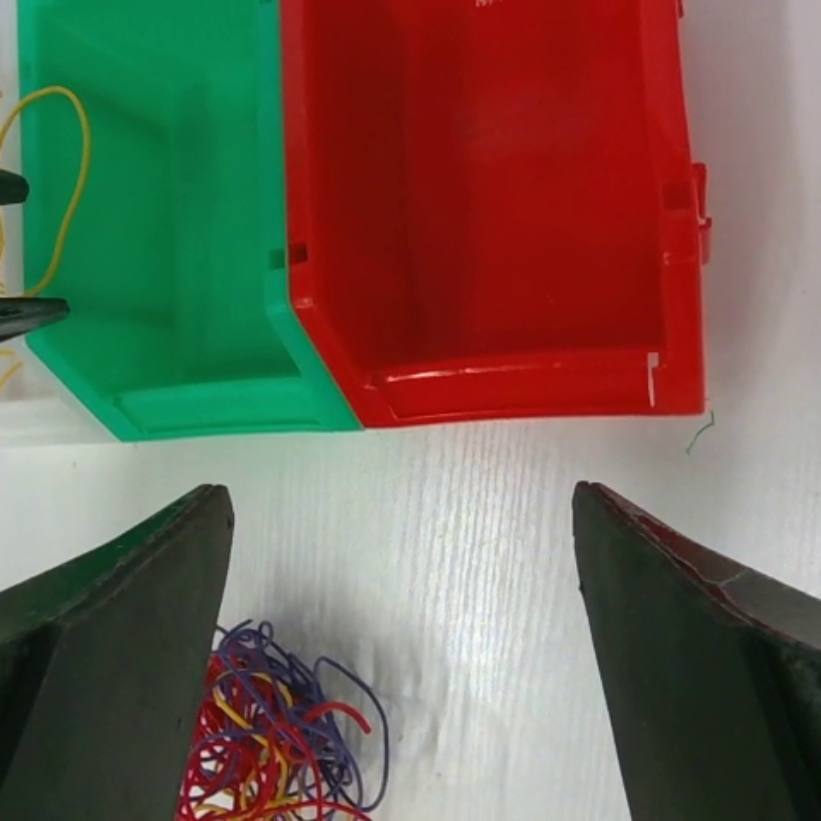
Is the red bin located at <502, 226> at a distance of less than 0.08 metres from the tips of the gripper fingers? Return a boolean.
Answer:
false
